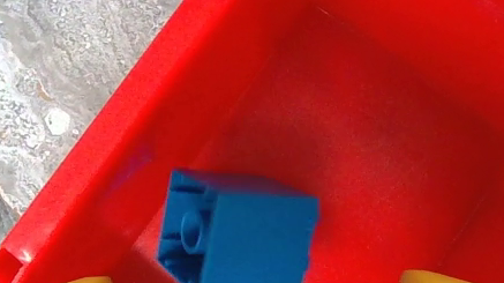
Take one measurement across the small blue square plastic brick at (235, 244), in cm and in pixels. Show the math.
Actual size: about 4.7 cm
Opposite edges: (161, 231), (309, 258)
Size in the image = sqrt((309 - 161)^2 + (258 - 231)^2) = 150 px
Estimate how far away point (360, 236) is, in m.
0.167
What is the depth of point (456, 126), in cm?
16.8
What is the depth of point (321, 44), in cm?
17.4
